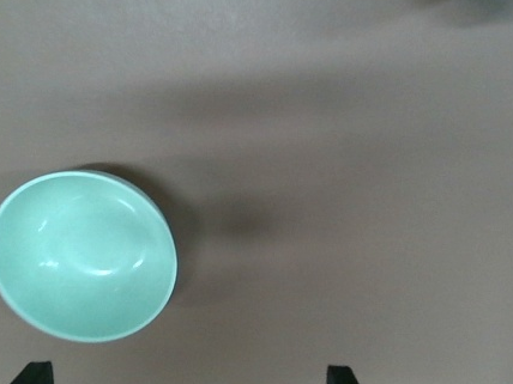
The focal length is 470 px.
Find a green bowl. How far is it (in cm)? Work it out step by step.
Location: (82, 251)
Edges: (82, 171), (82, 341)
Span in the image = 341 - 171 = 170 px
Physical span: about 13.1 cm
Depth = focal length * physical span / span in the image = 470 * 13.1 / 170 = 36.2 cm
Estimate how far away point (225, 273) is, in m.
0.396
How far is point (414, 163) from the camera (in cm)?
36.4
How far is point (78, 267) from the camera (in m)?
0.384
